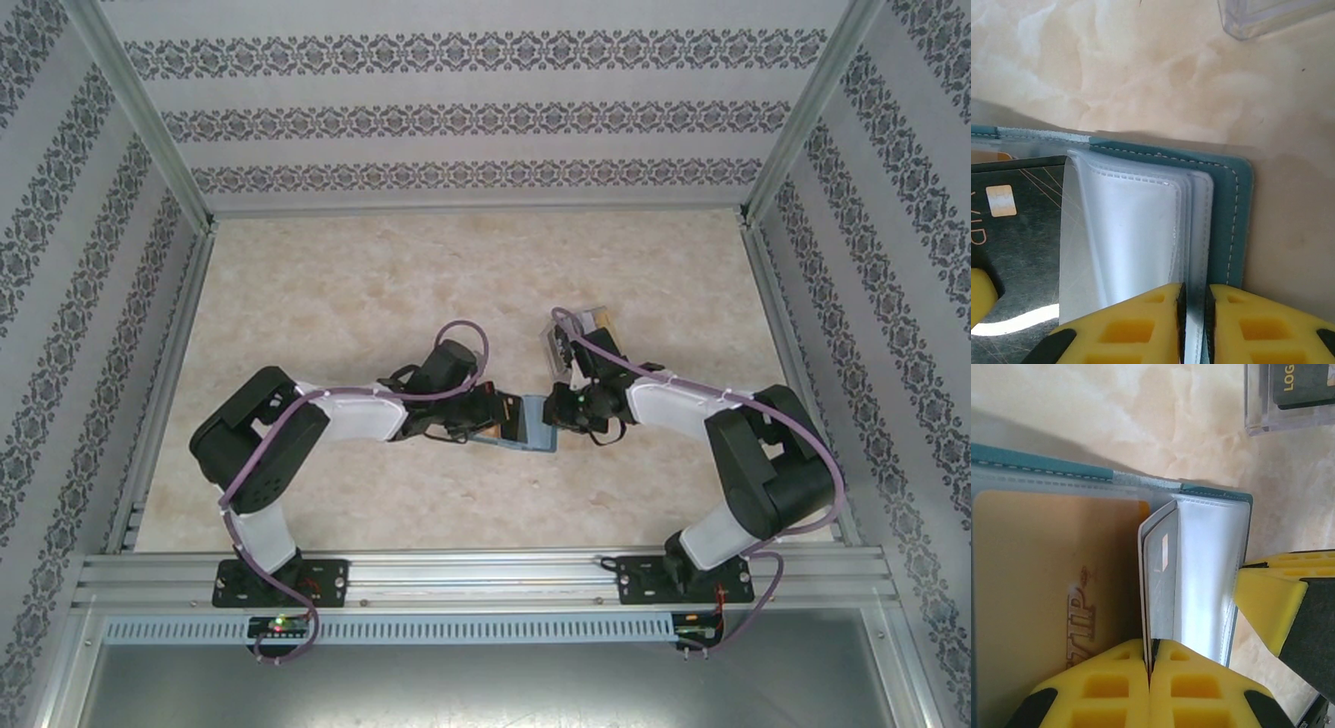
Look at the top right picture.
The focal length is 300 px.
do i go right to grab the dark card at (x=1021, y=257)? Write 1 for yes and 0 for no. 0
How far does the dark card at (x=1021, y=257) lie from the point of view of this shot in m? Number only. 0.11
